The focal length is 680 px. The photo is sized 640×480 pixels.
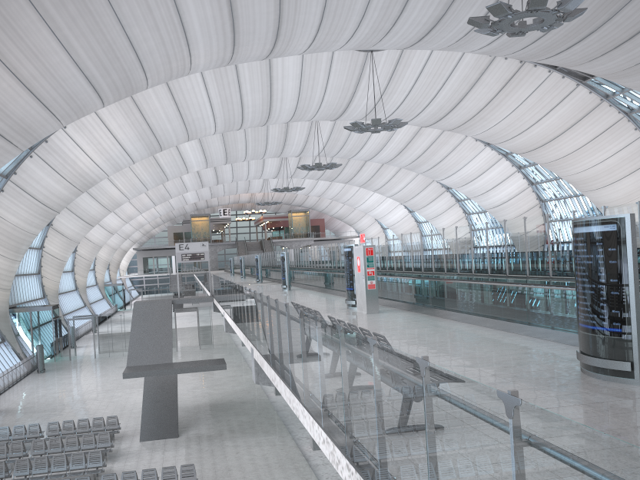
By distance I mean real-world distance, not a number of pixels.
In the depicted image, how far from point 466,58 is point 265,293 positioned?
22.9 m

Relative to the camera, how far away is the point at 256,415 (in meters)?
28.7

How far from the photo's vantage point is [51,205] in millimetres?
45306

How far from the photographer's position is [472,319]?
14106mm

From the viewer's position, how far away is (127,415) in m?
30.1

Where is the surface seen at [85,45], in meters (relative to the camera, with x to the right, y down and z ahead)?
(-8.79, -7.29, 25.77)

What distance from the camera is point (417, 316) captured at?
1643cm

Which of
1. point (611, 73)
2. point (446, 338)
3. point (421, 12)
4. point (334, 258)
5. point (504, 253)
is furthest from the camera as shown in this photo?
point (611, 73)

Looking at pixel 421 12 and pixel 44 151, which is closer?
pixel 421 12

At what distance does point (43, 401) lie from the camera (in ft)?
114

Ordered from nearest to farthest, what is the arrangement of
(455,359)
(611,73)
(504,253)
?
1. (455,359)
2. (504,253)
3. (611,73)

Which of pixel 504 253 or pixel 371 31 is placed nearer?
pixel 504 253

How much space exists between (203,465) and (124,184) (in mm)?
44433

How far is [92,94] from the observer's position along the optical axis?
28.8 metres

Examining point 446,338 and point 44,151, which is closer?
point 446,338

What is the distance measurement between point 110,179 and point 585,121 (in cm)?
3956

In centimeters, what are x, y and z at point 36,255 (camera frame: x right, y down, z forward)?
(-2456, 134, 5915)

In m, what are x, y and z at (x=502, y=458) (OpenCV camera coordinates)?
(0.71, 0.85, 2.64)

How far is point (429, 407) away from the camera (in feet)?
11.3

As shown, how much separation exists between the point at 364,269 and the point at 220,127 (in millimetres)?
32741

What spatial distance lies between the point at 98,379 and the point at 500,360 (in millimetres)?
35194

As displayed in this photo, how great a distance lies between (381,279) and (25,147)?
18.1m

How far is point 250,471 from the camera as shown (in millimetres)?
21133
